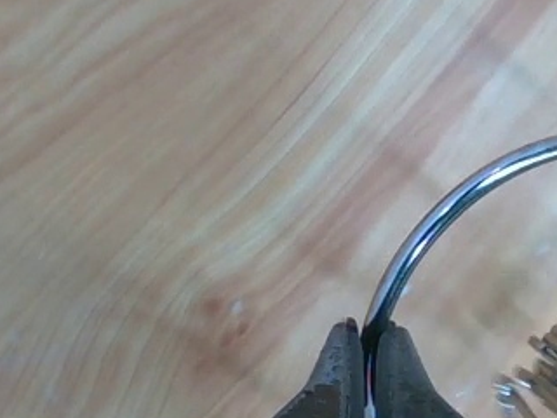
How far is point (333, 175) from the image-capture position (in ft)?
0.740

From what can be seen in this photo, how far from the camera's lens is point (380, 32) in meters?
0.222

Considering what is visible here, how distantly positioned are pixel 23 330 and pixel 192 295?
48 mm

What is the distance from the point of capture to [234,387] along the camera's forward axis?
9.09 inches

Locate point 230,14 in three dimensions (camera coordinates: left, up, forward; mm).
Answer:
(13, 54, 219)

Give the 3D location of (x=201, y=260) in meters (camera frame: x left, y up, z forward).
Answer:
(0.022, -0.015, 0.226)

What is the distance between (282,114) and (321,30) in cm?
2.6

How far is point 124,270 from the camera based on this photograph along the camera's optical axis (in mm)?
225

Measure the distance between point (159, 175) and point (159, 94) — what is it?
0.022 m

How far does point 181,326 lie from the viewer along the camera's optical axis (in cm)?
22.8

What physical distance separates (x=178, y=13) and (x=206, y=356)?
9.9 cm

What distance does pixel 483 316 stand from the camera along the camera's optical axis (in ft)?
0.768

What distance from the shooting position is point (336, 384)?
0.107 metres

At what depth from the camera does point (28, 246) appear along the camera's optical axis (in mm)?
222

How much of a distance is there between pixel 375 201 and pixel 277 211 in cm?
3.0

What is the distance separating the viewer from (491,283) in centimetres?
23.3

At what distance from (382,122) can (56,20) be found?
0.094m

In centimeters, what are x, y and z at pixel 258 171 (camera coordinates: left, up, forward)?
(0.5, 1.1, 22.4)
